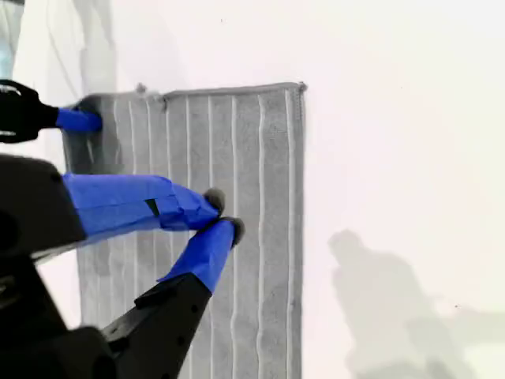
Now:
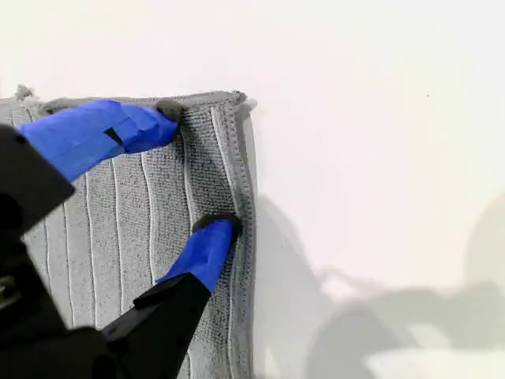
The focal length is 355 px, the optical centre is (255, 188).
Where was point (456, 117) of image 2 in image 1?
[446, 117]
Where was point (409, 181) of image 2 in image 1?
[419, 154]
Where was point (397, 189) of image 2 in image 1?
[411, 159]
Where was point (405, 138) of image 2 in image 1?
[417, 129]
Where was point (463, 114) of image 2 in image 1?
[450, 115]
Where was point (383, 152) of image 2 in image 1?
[404, 137]
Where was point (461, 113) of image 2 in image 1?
[449, 115]
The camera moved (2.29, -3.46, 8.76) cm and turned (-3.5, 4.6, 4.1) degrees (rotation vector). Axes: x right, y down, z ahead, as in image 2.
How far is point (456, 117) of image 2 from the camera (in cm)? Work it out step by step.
Match in image 1: (446, 117)
Lens distortion: small
Corrected for the turn = (446, 117) rotated by (3.5, -4.6, -4.1) degrees = (407, 85)
Parallax in x = 407 - 456 = -49 px
Pixels from centre = 407 - 255 = 152 px
Depth = (focal length * move right - pixels from centre * move ahead) / parallax = (355 * 2.29 - 152 * 8.76) / (-49) = (812.95 - 1331.52) / (-49) = -518.57 / (-49) = 10.6 cm
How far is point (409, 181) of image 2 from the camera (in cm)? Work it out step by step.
Match in image 1: (419, 154)
Lens distortion: small
Corrected for the turn = (419, 154) rotated by (3.5, -4.6, -4.1) degrees = (383, 123)
Parallax in y = 123 - 181 = -58 px
Pixels from centre = 123 - 188 = -65 px
Depth = (focal length * move down - pixels from centre * move ahead) / parallax = (355 * (-3.46) - (-65) * 8.76) / (-58) = (-1228.3 - (-569.4)) / (-58) = -658.9 / (-58) = 11.4 cm
